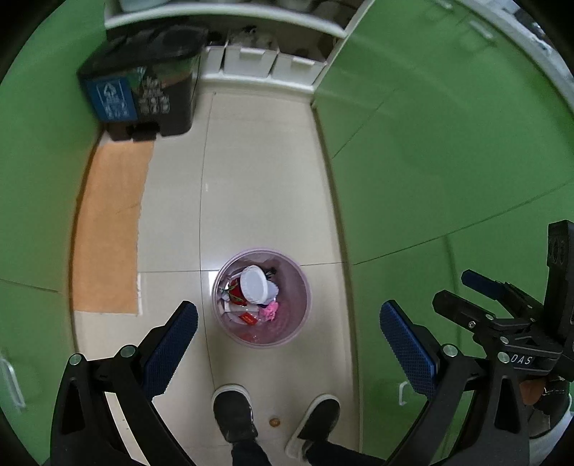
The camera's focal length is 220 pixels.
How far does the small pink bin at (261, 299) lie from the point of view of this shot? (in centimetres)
56.0 cm
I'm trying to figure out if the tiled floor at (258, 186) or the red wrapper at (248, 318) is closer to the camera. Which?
the red wrapper
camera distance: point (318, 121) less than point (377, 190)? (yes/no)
no
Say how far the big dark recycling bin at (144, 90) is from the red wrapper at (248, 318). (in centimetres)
74.7 cm
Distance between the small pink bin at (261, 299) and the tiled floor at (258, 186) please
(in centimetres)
37.8 cm
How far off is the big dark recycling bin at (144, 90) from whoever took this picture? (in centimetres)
42.2 cm
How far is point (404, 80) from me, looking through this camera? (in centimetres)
38.4 cm
